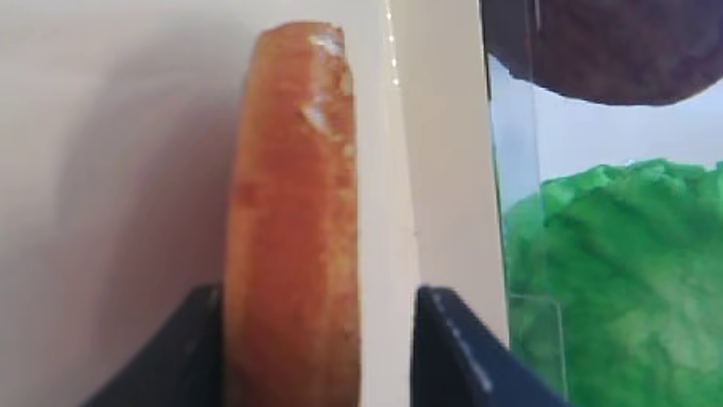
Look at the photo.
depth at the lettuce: 240 mm
